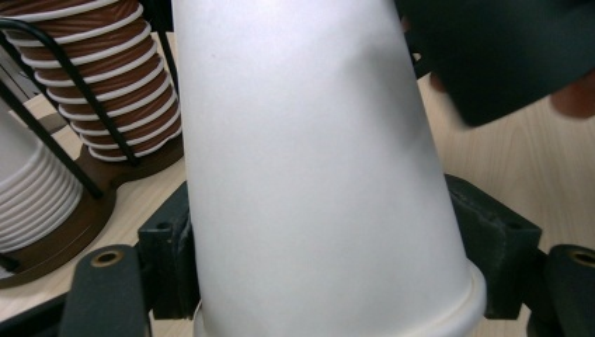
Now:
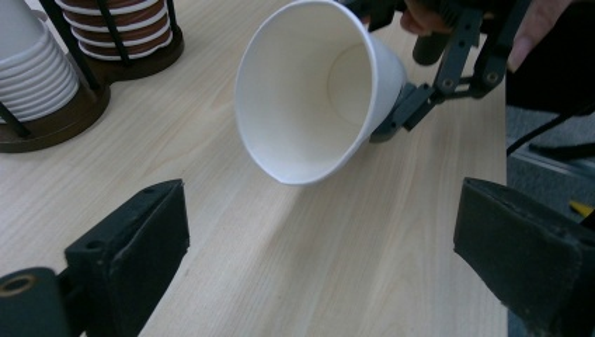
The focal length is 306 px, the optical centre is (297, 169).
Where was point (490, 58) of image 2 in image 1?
moved
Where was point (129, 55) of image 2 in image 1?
[136, 153]
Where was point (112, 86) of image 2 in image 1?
[119, 189]
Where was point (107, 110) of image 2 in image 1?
[110, 221]
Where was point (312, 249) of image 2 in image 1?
out of view
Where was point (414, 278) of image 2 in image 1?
out of view
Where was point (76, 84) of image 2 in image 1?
[77, 196]
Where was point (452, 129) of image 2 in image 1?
[548, 205]
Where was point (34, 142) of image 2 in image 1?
[22, 275]
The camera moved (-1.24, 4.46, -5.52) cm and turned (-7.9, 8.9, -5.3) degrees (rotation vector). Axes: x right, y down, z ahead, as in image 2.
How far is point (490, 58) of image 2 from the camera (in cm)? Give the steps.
Same point in image 1: it moved, so can't triangulate
Estimated depth ~ 15.5 cm
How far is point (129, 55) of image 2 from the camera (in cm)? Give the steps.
Same point in image 1: (136, 153)
Lens distortion: small
With the camera's turn undone = (136, 153) rotated by (7.9, -8.9, 5.3) degrees = (69, 87)
Disparity in x = 69 - 129 = -60 px
Pixels from centre = 69 - 297 = -228 px
Depth = (focal length * move right - pixels from centre * move ahead) / disparity = (306 * (-1.24) - (-228) * (-5.52)) / (-60) = (-379.44 - 1258.56) / (-60) = -1638 / (-60) = 27.3 cm
